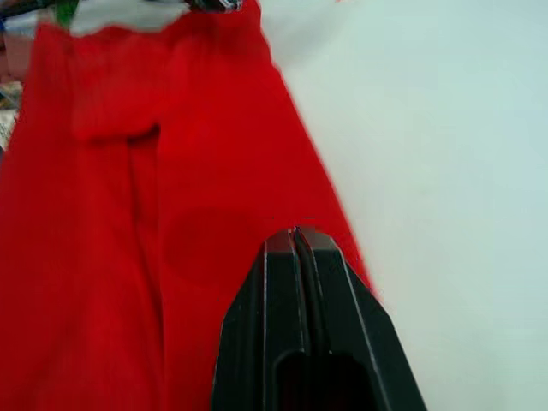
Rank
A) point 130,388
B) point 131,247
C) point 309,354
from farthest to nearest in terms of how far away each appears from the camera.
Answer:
point 131,247 > point 130,388 > point 309,354

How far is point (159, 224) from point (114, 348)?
1.70 inches

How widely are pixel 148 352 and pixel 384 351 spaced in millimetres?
70

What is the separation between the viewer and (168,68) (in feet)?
0.649

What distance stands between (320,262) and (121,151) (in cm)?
13.0

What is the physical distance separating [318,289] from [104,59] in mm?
219

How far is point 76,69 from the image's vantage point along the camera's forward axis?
21.0cm

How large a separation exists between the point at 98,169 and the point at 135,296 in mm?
75

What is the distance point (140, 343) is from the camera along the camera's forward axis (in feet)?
0.318

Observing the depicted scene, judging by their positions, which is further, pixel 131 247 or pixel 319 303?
pixel 131 247

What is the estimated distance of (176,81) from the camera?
18.9 centimetres

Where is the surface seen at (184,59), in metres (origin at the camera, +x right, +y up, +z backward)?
(-0.055, 0.088, -0.205)

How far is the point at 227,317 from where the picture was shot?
6.3 cm

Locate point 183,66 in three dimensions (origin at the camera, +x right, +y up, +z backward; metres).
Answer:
(-0.054, 0.082, -0.199)

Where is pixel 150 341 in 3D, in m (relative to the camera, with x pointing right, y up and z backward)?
(-0.036, -0.041, -0.097)

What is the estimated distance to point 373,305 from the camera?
0.209 feet

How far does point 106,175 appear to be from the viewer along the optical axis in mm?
150

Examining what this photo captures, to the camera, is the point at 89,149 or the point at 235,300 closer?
the point at 235,300

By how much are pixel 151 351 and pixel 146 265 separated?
31 millimetres

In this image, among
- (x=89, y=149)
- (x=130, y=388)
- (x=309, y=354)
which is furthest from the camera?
(x=89, y=149)

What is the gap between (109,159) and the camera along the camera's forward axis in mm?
158

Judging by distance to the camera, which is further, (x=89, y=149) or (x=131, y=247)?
(x=89, y=149)

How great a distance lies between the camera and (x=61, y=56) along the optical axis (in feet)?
0.732
